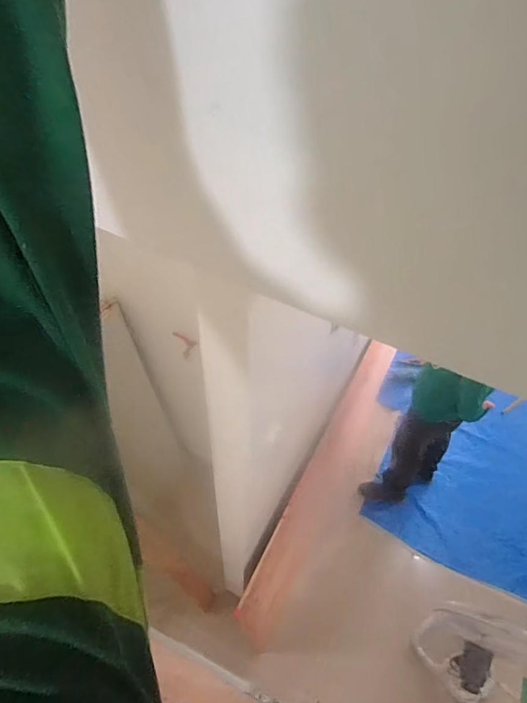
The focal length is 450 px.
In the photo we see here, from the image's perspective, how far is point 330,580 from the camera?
2200 mm

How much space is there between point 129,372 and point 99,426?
6.204 ft

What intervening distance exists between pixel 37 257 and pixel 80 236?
28 millimetres

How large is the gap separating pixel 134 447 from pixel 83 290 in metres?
1.97

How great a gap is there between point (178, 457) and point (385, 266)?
6.081ft

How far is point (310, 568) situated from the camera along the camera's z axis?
2.21 m

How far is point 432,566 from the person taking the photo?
2.45 meters

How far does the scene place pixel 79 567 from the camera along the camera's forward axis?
15.9 centimetres

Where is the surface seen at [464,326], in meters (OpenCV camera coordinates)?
(0.200, -0.024, 0.443)

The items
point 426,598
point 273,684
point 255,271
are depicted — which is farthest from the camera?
point 426,598

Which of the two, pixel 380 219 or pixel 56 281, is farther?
pixel 380 219

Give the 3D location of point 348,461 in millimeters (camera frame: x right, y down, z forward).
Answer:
(490, 636, 2500)

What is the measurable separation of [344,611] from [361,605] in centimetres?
9.6

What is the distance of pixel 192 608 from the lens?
1.99 m

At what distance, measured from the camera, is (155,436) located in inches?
83.16

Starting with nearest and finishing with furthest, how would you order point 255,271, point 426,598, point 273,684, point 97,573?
point 97,573
point 255,271
point 273,684
point 426,598

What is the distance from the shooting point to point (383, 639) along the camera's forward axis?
2.03 m

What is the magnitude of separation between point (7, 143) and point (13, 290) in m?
0.06

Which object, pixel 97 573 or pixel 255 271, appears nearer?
pixel 97 573

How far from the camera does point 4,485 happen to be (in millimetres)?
158

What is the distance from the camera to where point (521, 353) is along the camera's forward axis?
0.42m

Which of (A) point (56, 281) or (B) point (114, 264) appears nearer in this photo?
(A) point (56, 281)

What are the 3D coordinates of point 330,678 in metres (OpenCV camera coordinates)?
(0.310, 1.518, 1.928)
